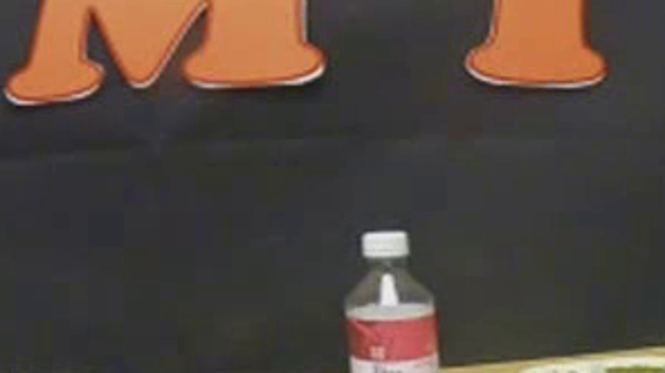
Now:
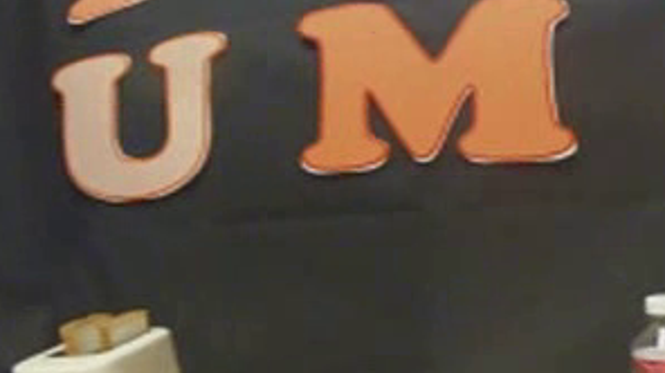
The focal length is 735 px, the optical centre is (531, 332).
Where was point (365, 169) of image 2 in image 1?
[74, 98]
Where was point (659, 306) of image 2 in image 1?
[381, 247]
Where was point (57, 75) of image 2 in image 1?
out of view
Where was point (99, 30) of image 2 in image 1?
out of view
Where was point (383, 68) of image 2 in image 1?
out of view
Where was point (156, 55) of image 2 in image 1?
out of view
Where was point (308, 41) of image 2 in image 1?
out of view
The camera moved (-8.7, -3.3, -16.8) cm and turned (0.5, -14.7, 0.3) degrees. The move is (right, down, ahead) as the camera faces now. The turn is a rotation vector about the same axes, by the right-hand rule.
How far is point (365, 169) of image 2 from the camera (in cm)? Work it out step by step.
In image 1: (74, 98)
Lens distortion: too large to triangulate
Estimated depth ≈ 89.2 cm
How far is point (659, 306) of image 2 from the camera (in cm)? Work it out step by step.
In image 1: (381, 247)
Lens distortion: too large to triangulate
Estimated depth ≈ 67.2 cm
